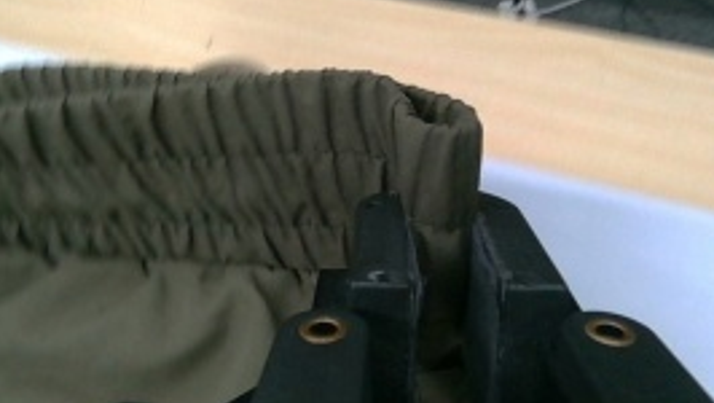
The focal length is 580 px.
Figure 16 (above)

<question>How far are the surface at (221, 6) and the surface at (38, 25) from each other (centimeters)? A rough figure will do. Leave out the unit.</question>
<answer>10</answer>
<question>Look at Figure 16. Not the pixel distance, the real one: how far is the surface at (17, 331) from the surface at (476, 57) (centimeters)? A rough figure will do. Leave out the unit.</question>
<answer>21</answer>
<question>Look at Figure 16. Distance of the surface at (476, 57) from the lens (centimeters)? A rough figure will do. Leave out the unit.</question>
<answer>26</answer>
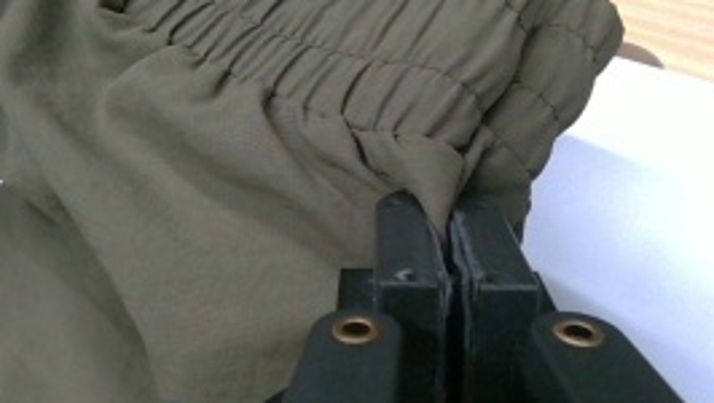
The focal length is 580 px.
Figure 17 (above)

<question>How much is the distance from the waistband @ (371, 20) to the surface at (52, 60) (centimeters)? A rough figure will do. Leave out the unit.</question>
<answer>10</answer>
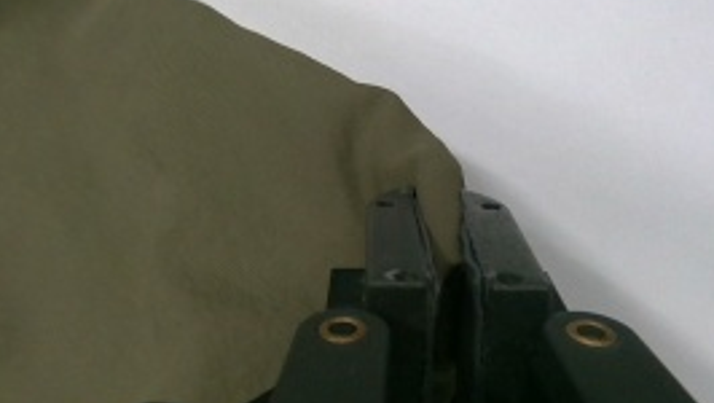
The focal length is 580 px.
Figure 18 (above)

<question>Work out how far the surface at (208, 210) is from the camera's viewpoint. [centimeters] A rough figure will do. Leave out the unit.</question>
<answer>13</answer>
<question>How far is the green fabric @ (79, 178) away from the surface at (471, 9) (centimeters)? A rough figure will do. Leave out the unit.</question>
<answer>13</answer>
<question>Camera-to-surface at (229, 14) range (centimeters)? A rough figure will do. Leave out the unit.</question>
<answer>19</answer>
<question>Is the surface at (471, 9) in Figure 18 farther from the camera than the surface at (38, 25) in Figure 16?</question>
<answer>No</answer>
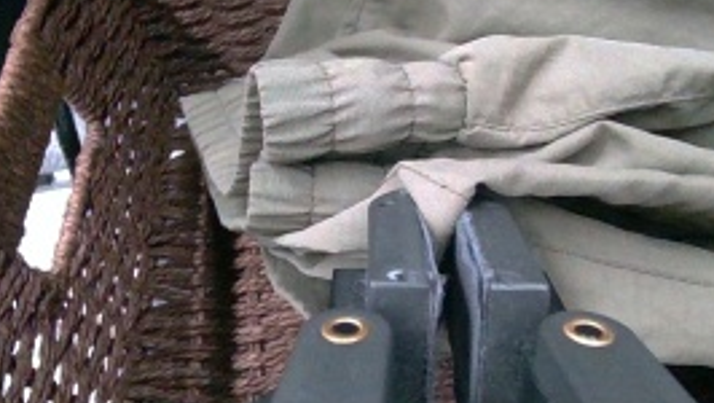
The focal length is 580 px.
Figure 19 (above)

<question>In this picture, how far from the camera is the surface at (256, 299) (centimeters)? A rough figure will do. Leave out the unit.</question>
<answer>27</answer>
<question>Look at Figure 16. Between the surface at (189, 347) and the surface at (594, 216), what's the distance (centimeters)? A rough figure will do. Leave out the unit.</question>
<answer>14</answer>
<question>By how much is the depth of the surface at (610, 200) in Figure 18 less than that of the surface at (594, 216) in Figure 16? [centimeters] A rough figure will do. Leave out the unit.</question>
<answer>4</answer>
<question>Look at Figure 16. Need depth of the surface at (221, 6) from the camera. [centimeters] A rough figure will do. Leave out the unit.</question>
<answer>30</answer>
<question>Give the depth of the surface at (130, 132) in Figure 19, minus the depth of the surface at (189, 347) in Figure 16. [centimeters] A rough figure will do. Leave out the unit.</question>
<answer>11</answer>
